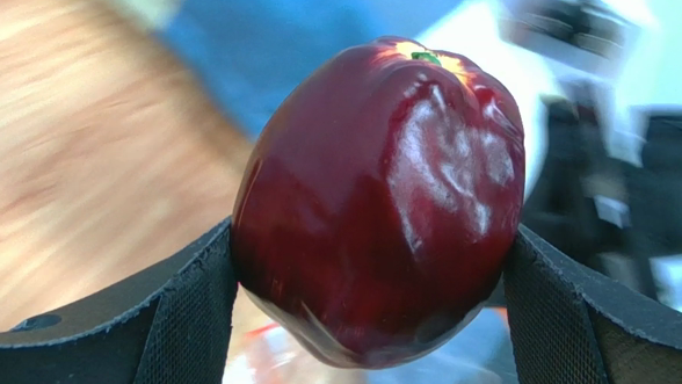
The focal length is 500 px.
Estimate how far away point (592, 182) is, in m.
0.201
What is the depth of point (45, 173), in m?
0.366
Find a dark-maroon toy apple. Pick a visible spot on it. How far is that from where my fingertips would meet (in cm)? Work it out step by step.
Where the fingertips would meet: pixel (373, 230), depth ≈ 14.9 cm
Dark-maroon toy apple: pixel (381, 201), depth ≈ 10.8 cm
Forward = object depth - fingertip depth = 10.8 - 14.9 = -4.1 cm
Right of the fingertips ≈ 0.2 cm
Down from the fingertips ≈ -1.1 cm
Total distance = sqrt(forward^2 + right^2 + down^2) = sqrt((-4.1)^2 + 0.2^2 + (-1.1)^2) = 4.2 cm
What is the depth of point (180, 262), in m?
0.107
